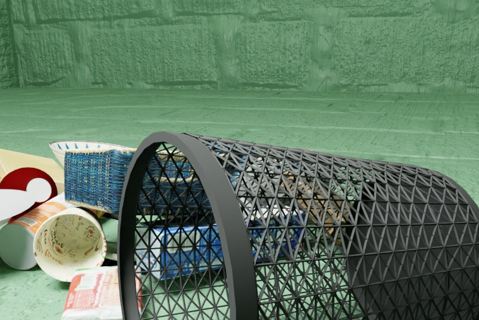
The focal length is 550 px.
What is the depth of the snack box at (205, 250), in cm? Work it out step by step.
Edges: (135, 250), (303, 233)
True size ≈ 20.5 cm
Apparent size = sqrt((303 - 135)^2 + (250 - 233)^2) = 169 px
Depth = focal length * true size / apparent size = 550 * 20.5 / 169 = 66.7 cm
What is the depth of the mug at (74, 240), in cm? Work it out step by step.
Edges: (35, 260), (101, 227)
True size ≈ 9.0 cm
Apparent size = sqrt((101 - 35)^2 + (260 - 227)^2) = 74 px
Depth = focal length * true size / apparent size = 550 * 9.0 / 74 = 66.9 cm
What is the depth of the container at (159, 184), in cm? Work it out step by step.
Edges: (64, 193), (206, 194)
True size ≈ 17.2 cm
Apparent size = sqrt((206 - 64)^2 + (194 - 193)^2) = 142 px
Depth = focal length * true size / apparent size = 550 * 17.2 / 142 = 66.6 cm
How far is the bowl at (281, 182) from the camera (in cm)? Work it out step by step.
Edges: (230, 179), (347, 184)
True size ≈ 17.4 cm
Apparent size = sqrt((347 - 230)^2 + (184 - 179)^2) = 117 px
Depth = focal length * true size / apparent size = 550 * 17.4 / 117 = 81.8 cm
